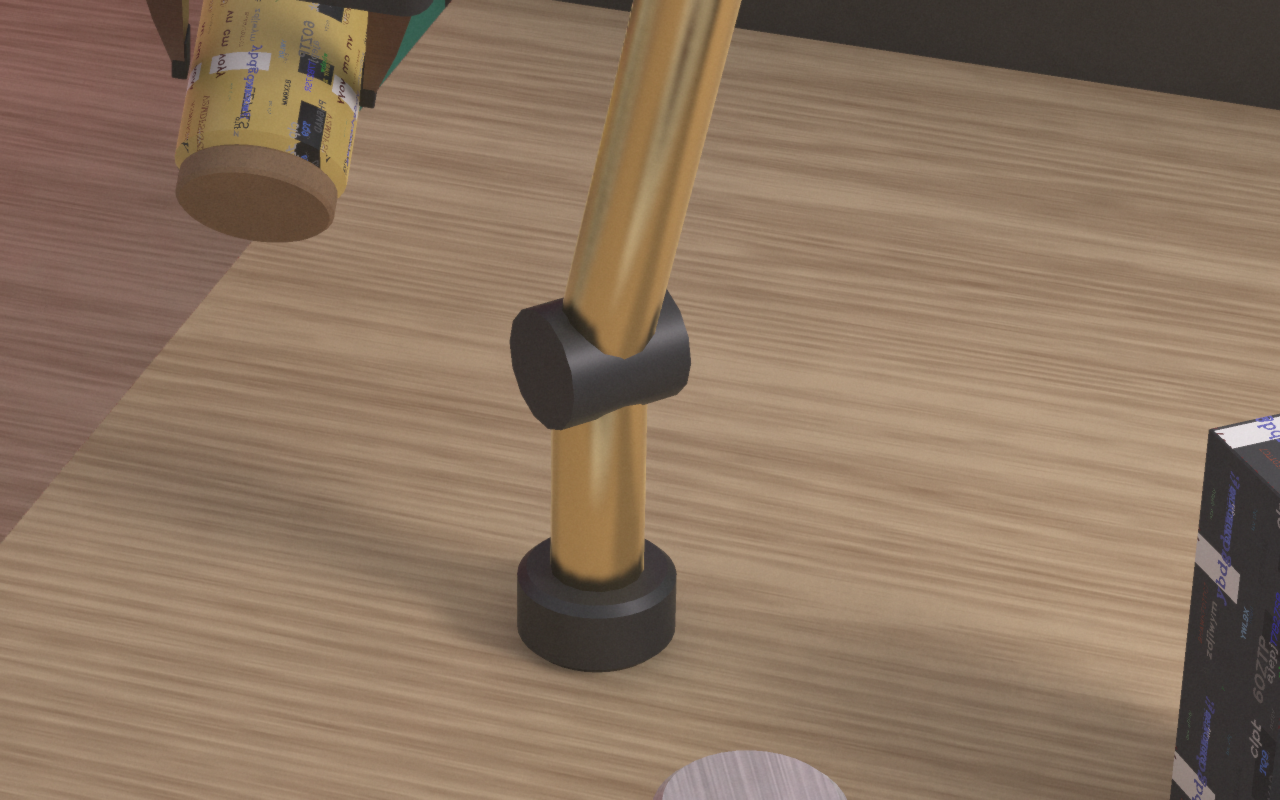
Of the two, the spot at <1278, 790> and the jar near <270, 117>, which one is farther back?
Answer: jar near <270, 117>
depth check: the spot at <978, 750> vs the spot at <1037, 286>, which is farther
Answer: spot at <1037, 286>
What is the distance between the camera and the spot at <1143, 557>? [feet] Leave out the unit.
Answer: 6.0
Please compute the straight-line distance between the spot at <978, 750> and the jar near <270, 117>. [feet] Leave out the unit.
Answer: 1.5
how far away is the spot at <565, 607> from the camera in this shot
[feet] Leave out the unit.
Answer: 5.7
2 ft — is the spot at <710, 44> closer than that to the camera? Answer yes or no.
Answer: No.
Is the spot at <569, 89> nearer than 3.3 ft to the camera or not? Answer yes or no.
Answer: No.
